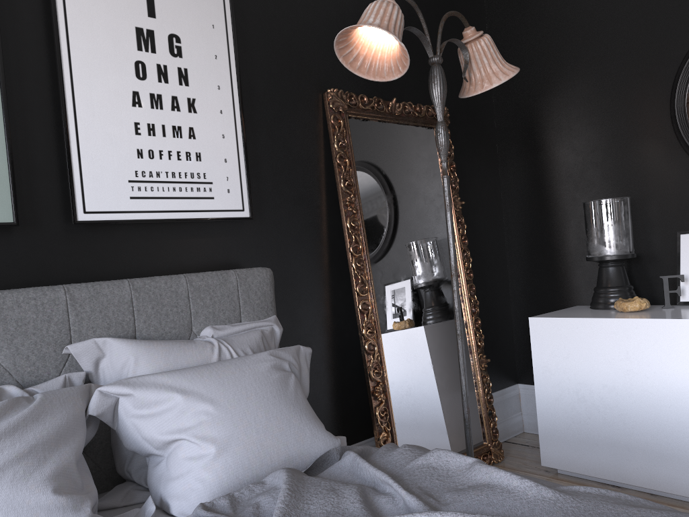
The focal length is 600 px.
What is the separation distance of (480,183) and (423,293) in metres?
1.05

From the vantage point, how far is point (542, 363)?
10.8ft

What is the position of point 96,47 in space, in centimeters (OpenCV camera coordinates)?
(-96, -86, 230)

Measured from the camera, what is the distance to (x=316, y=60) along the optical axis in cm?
310

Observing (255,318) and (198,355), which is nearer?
(198,355)

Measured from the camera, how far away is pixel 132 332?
7.29ft

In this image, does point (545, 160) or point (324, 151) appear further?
point (545, 160)

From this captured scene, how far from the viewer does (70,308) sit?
82.1 inches

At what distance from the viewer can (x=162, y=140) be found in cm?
246

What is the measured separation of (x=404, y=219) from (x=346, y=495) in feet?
6.81

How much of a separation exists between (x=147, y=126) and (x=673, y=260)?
113 inches

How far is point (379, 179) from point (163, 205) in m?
1.27

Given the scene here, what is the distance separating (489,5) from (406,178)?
161 centimetres

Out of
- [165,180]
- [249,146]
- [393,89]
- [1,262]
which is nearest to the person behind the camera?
[1,262]

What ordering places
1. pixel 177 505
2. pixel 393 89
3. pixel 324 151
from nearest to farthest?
pixel 177 505
pixel 324 151
pixel 393 89

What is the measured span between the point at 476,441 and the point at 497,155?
1945 mm

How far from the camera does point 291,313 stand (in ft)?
9.58

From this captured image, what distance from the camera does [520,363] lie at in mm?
4158

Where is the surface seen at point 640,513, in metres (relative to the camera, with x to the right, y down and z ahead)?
(0.67, 0.55, 1.35)

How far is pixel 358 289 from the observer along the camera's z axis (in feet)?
9.96

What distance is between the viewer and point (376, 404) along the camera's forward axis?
303cm

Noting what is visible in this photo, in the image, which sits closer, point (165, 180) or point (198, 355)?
point (198, 355)

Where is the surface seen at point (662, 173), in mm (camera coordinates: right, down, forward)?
(1798, -549, 3375)
